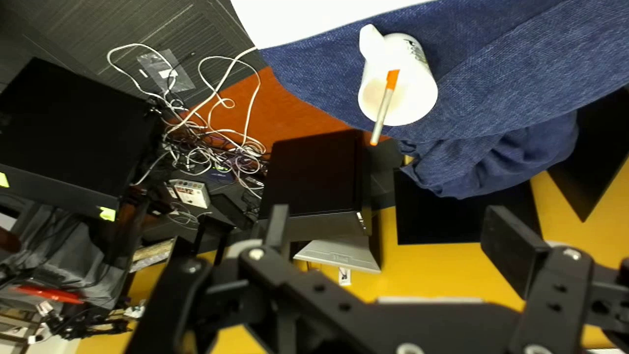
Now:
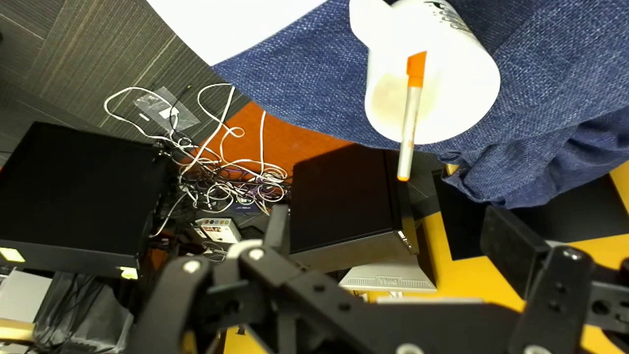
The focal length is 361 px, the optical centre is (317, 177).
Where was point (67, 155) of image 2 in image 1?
[62, 95]
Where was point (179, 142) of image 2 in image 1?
[171, 103]
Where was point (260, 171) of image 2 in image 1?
[241, 143]
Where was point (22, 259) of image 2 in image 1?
[7, 185]
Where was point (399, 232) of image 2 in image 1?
[357, 213]
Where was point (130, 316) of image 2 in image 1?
[101, 254]
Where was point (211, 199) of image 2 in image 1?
[191, 161]
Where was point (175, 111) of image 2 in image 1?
[174, 73]
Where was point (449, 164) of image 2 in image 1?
[406, 155]
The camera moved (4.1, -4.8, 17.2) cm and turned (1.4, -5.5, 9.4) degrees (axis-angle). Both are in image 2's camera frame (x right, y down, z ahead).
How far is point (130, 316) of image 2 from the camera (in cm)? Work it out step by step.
In image 1: (101, 254)
Lens distortion: small
Without the rotation = (101, 254) rotated by (-1.4, 5.5, -9.4) degrees = (159, 289)
Shift in x = 159 − 130 = 29 px
Pixels from centre = 159 − 317 = -158 px
Depth = (focal length × move right − pixels from centre × move ahead) ÷ shift = (361 × 4.1 − (-158) × 17.2) ÷ 29 = (1480.1 − (-2717.6)) ÷ 29 = 4197.7 ÷ 29 = 144.7 cm
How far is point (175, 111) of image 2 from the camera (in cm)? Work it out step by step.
In image 1: (174, 73)
Lens distortion: small
Without the rotation = (174, 73) rotated by (-1.4, 5.5, -9.4) degrees = (200, 107)
Shift in x = 200 − 175 = 25 px
Pixels from centre = 200 − 317 = -117 px
Depth = (focal length × move right − pixels from centre × move ahead) ÷ shift = (361 × 4.1 − (-117) × 17.2) ÷ 25 = (1480.1 − (-2012.4)) ÷ 25 = 3492.5 ÷ 25 = 139.7 cm
